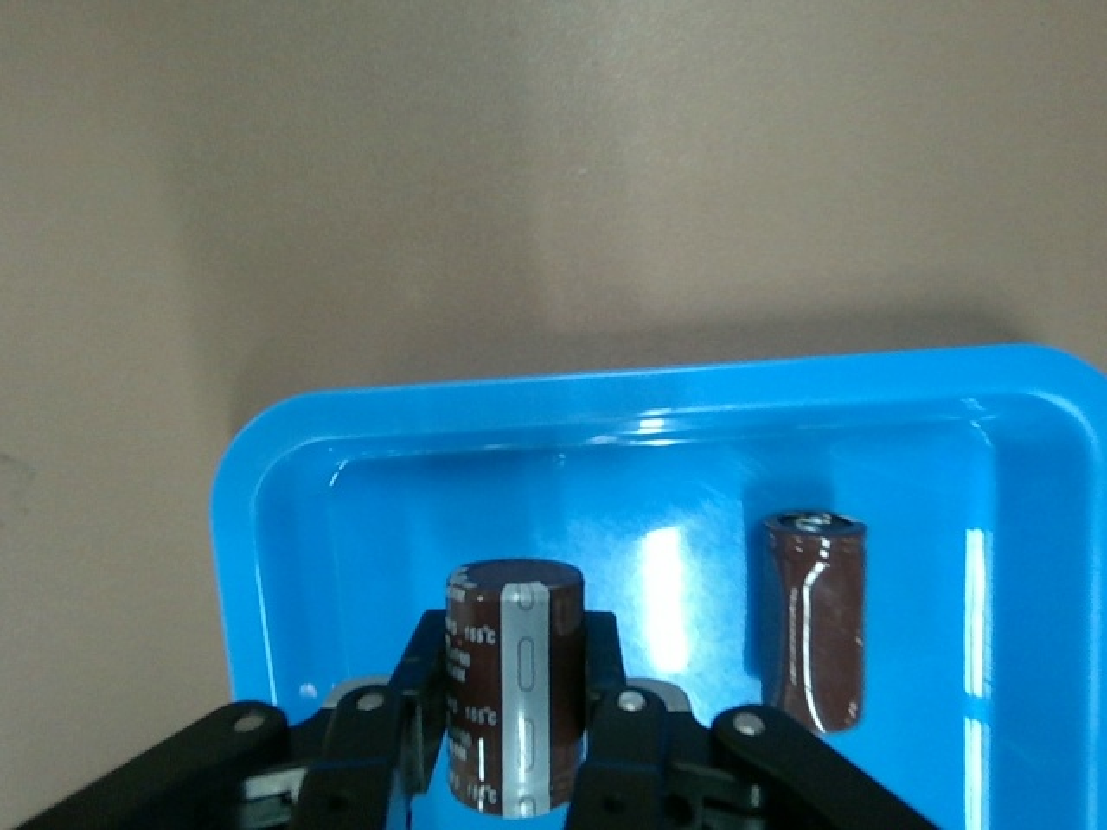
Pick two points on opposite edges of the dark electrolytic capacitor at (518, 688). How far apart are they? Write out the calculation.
True span ≈ 2.7 cm
Edge pixels: (448, 688), (583, 688)
Apparent span = 583 − 448 = 135 px
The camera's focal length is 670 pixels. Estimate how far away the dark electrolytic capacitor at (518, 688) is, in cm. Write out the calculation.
Depth = focal length × true span / apparent span = 670 × 2.7 / 135 = 13.4 cm
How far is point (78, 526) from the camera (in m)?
0.218
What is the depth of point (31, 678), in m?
0.223
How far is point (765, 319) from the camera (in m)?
0.211
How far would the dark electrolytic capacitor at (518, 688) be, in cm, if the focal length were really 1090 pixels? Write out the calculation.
Depth = focal length × true span / apparent span = 1090 × 2.7 / 135 = 21.8 cm
